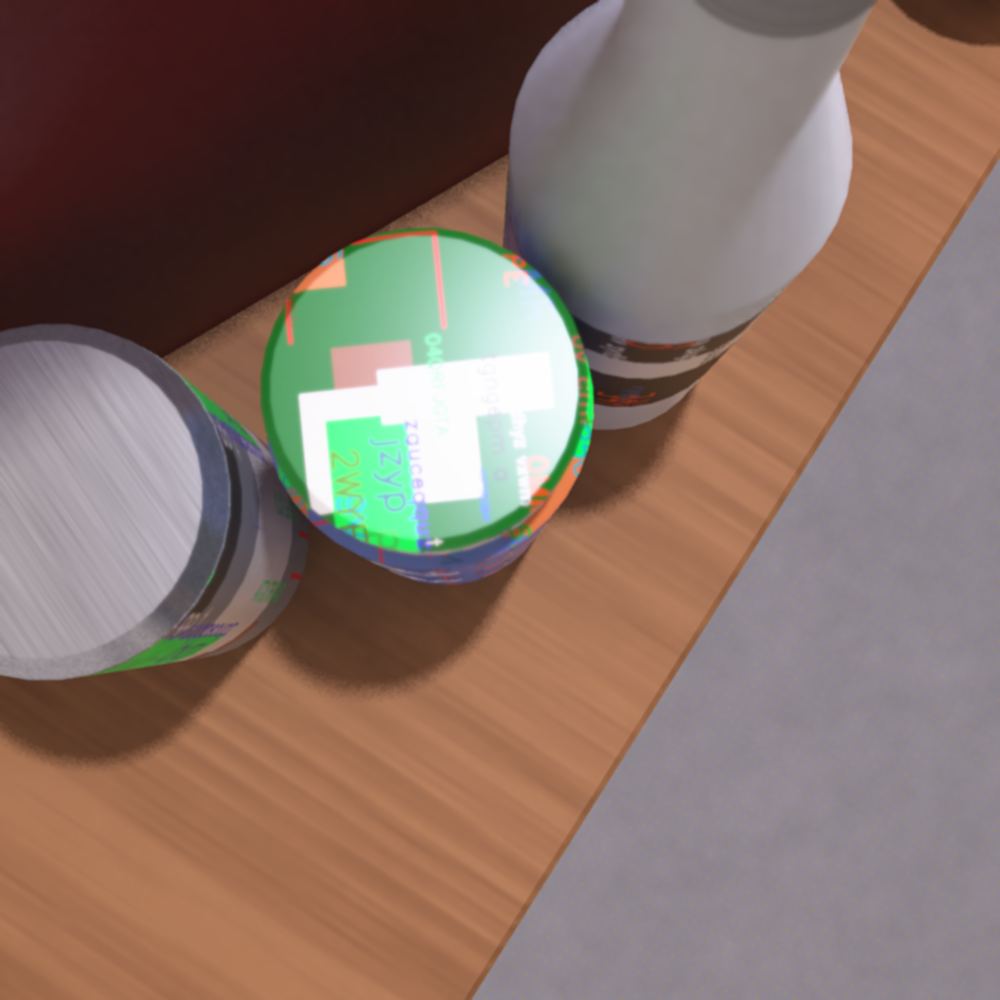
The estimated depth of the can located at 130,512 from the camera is 236 millimetres.
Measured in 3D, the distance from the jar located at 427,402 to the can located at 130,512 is 61 millimetres.
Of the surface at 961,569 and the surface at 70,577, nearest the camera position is the surface at 70,577.
